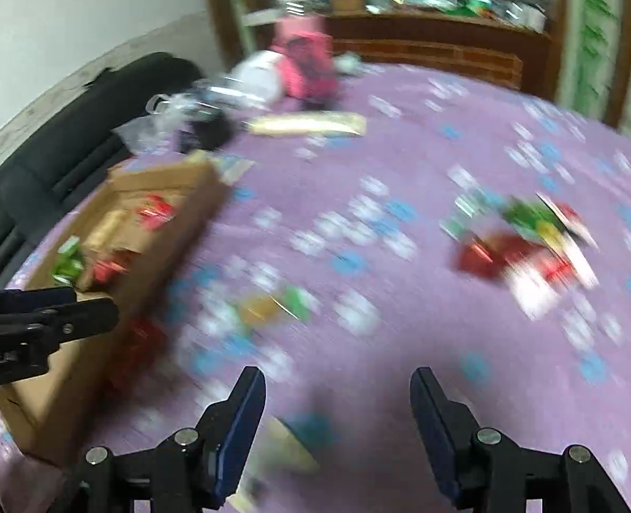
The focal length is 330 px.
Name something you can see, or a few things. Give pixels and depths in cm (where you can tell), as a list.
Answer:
- green-and-yellow packet (277, 306): 22.5 cm
- pink bag (303, 64): 39.2 cm
- wooden cabinet (436, 43): 84.3 cm
- black sofa (77, 106)
- shallow cardboard box (152, 228)

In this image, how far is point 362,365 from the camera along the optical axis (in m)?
0.185

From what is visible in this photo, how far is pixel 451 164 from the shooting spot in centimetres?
30.8

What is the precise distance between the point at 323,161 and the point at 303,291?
0.171 meters

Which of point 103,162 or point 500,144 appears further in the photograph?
point 103,162

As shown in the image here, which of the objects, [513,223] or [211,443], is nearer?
[211,443]

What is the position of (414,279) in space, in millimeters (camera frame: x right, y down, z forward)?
(70, 16, 221)

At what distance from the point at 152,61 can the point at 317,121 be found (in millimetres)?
1261

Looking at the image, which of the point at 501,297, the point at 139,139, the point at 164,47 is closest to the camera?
the point at 501,297

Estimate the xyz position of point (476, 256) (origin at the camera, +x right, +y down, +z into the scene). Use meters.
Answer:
(0.111, -0.002, 0.204)

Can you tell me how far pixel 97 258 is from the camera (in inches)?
11.65

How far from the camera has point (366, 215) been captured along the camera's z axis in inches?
10.76

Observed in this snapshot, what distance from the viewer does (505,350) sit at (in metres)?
0.172

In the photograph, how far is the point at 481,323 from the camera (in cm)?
18.8

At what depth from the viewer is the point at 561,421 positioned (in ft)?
0.431

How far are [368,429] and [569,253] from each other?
0.639ft

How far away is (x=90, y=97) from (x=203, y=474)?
145.5 cm

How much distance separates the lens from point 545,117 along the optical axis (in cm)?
34.6
